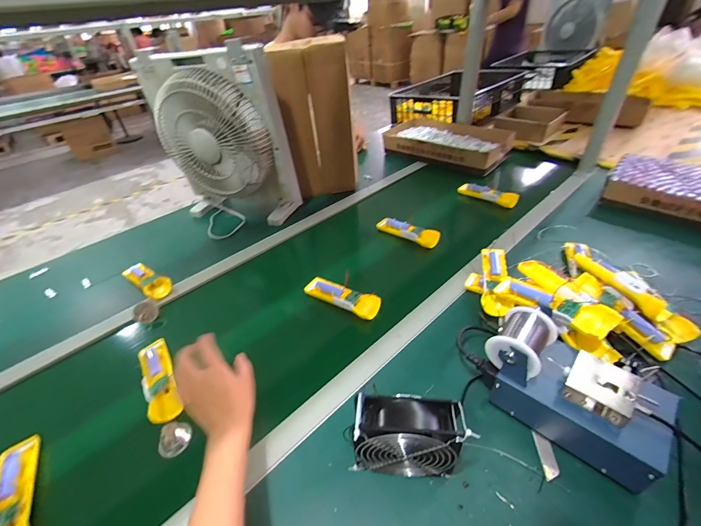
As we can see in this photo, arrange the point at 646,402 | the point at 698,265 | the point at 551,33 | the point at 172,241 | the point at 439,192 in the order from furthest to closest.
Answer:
the point at 551,33 > the point at 439,192 > the point at 172,241 > the point at 698,265 > the point at 646,402

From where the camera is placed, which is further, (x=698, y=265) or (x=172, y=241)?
(x=172, y=241)

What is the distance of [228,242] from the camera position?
3.179 ft

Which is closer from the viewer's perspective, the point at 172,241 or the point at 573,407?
the point at 573,407

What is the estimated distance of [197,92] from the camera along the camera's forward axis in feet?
2.397

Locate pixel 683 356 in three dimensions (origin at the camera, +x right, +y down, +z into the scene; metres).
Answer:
(0.500, 0.141, 0.484)

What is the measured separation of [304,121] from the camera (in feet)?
2.824

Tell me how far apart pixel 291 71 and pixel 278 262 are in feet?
1.782

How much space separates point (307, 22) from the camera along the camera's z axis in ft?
3.433

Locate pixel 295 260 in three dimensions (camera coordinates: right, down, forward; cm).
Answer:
(-17.4, -0.8, 102.2)

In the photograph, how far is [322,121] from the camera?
862 millimetres

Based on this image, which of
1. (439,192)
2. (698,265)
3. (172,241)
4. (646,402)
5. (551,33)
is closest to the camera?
(646,402)

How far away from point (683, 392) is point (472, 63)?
1.036 metres

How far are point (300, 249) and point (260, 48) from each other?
0.526m

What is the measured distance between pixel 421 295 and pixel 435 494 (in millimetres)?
874

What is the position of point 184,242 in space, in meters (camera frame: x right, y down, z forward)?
(-0.499, -0.060, 0.966)

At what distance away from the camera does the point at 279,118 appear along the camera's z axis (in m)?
0.786

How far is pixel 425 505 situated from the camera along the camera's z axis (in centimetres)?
38.2

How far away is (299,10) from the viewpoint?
3.405 feet

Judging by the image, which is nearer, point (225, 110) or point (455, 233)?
point (225, 110)

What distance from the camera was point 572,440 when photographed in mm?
399

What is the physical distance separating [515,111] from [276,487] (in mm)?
1491

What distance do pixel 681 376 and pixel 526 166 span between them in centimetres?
93.6
